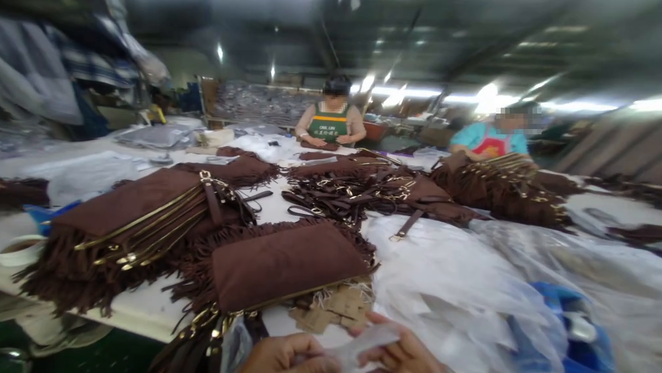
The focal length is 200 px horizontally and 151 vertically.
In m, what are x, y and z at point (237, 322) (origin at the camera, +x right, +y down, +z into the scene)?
(-0.134, 0.261, 0.259)

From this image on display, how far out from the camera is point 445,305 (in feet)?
1.42

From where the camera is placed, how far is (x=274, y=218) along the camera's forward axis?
597 millimetres

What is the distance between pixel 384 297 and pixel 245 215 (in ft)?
1.36

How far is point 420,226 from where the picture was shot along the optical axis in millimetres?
639

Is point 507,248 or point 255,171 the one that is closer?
point 507,248

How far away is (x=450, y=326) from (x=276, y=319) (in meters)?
0.32

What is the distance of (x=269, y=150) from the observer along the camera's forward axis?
3.668 feet

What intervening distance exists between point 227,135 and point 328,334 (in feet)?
4.88

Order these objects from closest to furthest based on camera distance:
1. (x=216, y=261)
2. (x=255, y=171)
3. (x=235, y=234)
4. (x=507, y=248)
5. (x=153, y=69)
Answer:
(x=216, y=261) → (x=235, y=234) → (x=507, y=248) → (x=255, y=171) → (x=153, y=69)

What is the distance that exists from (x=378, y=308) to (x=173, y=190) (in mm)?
553

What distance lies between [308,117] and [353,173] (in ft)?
3.55

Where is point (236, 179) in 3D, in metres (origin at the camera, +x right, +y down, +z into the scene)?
(-0.415, -0.042, 0.829)

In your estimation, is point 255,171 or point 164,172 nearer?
point 164,172

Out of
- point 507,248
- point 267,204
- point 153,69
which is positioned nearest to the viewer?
point 507,248

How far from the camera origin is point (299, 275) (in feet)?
1.12

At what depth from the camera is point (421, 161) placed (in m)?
1.51

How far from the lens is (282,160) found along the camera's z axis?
1.23 metres

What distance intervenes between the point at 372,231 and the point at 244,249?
36.9 centimetres

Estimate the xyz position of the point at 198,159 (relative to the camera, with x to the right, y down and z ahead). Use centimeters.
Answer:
(-70.7, -19.6, 98.0)

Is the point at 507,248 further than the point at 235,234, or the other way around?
the point at 507,248

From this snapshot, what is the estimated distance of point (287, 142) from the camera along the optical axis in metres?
1.35

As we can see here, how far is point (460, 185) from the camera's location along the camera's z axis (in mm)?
912
